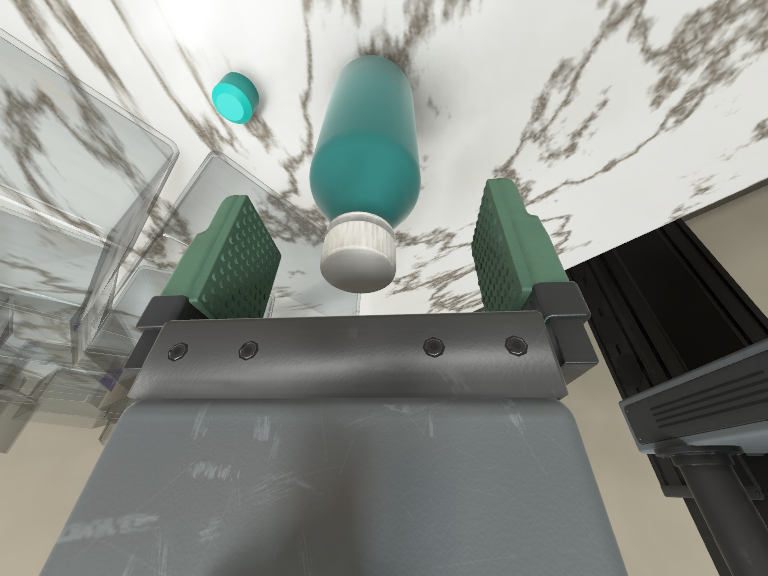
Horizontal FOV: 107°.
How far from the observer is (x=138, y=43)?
17.5cm

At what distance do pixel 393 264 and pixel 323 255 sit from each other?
0.087 ft

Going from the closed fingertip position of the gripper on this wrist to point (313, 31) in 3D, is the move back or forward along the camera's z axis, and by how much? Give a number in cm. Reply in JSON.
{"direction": "forward", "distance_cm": 4.1}

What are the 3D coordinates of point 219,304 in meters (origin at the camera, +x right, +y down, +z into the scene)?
(-0.056, 0.006, 0.097)

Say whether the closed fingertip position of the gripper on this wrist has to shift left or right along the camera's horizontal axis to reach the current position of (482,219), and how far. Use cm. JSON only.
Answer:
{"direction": "right", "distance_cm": 4.6}

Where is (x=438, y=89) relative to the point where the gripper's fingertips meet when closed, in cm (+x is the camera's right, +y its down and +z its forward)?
(4.3, -10.4, 6.4)

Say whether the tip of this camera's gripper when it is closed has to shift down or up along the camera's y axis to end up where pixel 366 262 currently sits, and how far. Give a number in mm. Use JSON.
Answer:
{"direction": "down", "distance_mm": 20}

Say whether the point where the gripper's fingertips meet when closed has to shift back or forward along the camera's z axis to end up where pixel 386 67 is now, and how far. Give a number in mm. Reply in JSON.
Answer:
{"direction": "forward", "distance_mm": 39}

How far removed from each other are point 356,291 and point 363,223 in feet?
0.099

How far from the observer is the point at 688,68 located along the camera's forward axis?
0.592ft

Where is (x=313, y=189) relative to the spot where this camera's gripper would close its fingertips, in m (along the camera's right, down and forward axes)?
(-0.027, -0.018, 0.008)

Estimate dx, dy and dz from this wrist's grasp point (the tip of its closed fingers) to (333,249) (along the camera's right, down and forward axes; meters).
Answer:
(-0.011, 0.015, -0.025)

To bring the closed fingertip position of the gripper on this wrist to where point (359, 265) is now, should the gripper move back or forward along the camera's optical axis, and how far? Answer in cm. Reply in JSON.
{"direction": "back", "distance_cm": 2.0}

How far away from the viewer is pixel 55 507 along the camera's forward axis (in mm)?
1282

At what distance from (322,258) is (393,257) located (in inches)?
1.06

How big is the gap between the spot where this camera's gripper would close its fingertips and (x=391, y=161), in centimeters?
2.7

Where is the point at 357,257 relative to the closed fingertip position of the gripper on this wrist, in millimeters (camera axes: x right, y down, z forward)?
(-3, 18, -24)

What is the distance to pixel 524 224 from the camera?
3.61 inches

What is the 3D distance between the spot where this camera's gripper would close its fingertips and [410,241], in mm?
187

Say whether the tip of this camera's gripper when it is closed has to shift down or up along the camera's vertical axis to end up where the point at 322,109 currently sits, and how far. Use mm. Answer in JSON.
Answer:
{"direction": "up", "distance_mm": 98}
